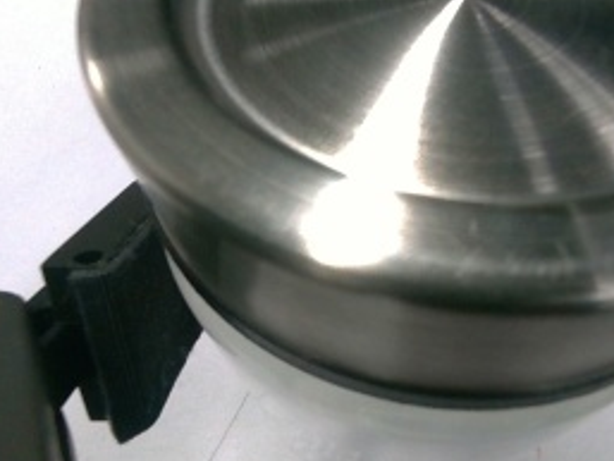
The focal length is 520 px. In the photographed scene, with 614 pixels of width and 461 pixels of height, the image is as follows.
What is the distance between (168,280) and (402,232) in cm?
5.1

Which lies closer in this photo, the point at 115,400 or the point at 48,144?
the point at 115,400

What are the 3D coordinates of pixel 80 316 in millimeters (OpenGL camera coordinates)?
(-31, -12, -78)

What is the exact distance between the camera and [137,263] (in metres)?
0.082

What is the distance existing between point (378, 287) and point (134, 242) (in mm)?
47

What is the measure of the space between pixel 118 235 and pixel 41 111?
0.250 m

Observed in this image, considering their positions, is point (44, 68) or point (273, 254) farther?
point (44, 68)

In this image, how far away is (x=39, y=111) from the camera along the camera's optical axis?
29.9 centimetres

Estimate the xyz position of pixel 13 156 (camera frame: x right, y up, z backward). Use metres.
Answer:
(-0.143, 0.036, -0.281)

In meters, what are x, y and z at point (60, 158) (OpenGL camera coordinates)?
(-0.120, 0.035, -0.278)

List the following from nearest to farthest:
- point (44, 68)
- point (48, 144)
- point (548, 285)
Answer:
point (548, 285) → point (48, 144) → point (44, 68)

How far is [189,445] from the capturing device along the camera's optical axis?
19.4 cm

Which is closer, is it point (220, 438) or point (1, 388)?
point (1, 388)

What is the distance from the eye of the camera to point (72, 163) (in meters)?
0.276

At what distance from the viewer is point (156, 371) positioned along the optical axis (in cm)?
8.7

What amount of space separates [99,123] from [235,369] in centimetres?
16.0

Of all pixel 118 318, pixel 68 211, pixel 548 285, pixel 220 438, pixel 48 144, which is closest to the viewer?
pixel 548 285

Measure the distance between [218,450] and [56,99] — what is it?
21.3cm

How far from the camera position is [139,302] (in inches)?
3.24

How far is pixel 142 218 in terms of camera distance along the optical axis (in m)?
0.087

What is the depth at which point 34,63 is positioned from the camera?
12.67 inches

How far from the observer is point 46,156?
0.279m
